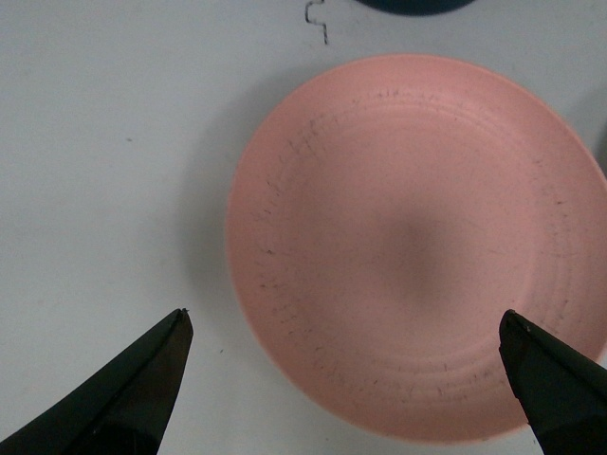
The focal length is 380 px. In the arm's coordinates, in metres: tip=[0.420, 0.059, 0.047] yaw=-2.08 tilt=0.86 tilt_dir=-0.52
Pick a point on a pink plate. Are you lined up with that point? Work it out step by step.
Pink plate: pixel (417, 246)
Going straight down, the gripper lands at: (312, 339)
Gap right in the image ≈ 0.063 m
Gap up in the image ≈ 0.056 m
Image right, in the arm's axes = (cos(yaw), sin(yaw)) = (cos(-2.08), sin(-2.08)) = (-0.487, -0.873)
Image up, in the arm's axes = (-sin(yaw), cos(yaw)) = (0.873, -0.487)
Move = gap right * image right + gap up * image up = 0.063 * (-0.487, -0.873) + 0.056 * (0.873, -0.487) = (0.018, -0.082) m
Target = tip + move = (0.420, 0.059) + (0.018, -0.082) = (0.438, -0.023) m
Length of the move = sqrt(0.018^2 + (-0.082)^2) = 0.084 m
Lined up (within 0.02 m)? 0.084 >= 0.02, so no
